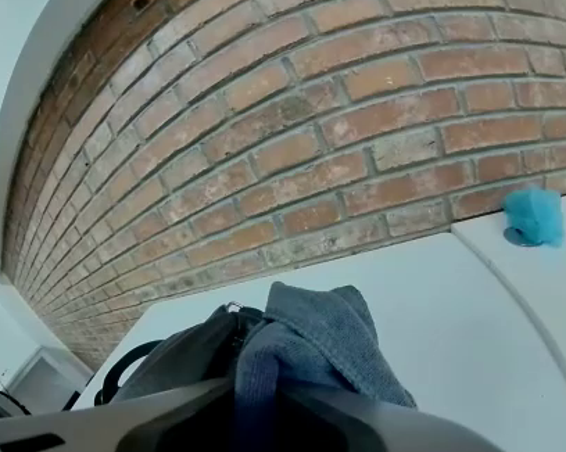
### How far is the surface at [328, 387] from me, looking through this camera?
79 mm

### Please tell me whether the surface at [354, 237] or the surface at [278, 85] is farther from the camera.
the surface at [354, 237]

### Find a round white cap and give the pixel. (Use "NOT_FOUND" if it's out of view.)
NOT_FOUND

